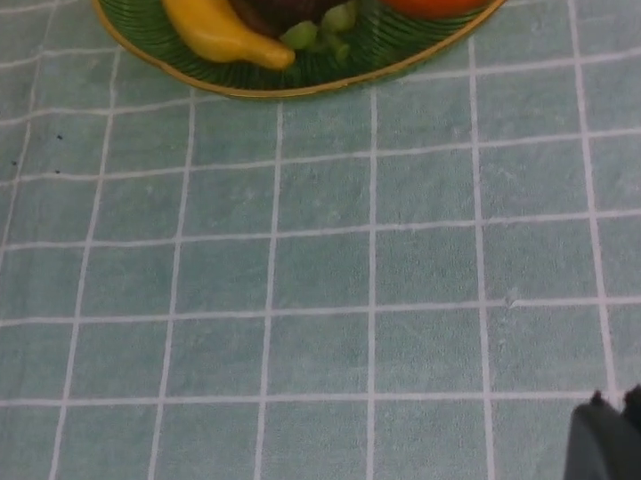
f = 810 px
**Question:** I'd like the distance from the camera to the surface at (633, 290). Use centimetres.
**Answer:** The camera is separated from the surface at (633, 290) by 33.4 cm.

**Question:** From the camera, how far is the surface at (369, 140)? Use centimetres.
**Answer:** The depth of the surface at (369, 140) is 39.3 cm.

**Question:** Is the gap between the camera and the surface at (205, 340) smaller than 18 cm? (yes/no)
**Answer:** No.

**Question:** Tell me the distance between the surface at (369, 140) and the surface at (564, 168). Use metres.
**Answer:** The distance of the surface at (369, 140) from the surface at (564, 168) is about 0.092 m.

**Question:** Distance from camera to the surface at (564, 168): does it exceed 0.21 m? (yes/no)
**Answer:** Yes.

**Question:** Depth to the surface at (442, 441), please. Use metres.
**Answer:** The distance from the camera to the surface at (442, 441) is 0.325 m.

